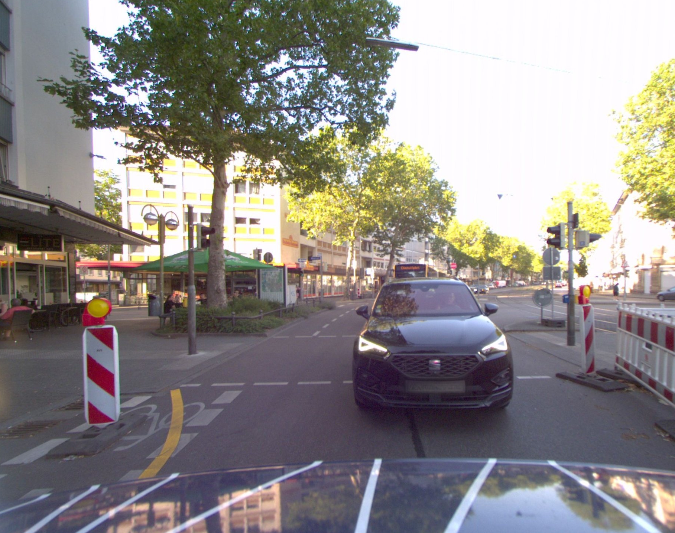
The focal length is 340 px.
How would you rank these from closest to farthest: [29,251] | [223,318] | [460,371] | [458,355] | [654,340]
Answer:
[460,371], [458,355], [654,340], [223,318], [29,251]

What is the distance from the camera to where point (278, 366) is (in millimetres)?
7200

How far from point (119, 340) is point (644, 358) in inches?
504

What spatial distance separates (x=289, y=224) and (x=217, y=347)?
26707 mm

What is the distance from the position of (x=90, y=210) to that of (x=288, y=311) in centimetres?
1025

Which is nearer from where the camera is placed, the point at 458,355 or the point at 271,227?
the point at 458,355

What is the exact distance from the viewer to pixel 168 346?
9.88m

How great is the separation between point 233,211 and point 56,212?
912 inches

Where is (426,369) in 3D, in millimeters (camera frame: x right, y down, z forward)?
(854, 975, 3073)

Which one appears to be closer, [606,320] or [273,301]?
[606,320]

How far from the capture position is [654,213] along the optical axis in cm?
2547

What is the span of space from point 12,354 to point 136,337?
286 cm

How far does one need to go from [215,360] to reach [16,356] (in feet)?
15.8

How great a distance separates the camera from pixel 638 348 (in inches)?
157

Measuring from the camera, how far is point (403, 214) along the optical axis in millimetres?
45140

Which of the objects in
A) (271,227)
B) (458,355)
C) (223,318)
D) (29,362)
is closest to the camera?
(458,355)

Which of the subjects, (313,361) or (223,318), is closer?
(313,361)

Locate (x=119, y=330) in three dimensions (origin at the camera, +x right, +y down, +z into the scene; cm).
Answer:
(-796, 242, 1351)

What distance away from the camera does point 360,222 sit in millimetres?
30120

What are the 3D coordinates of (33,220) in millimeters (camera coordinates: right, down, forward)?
(-8719, -1303, 11171)

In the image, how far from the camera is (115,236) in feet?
45.0

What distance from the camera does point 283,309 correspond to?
15.2 m

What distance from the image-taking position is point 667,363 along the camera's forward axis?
3.16 m
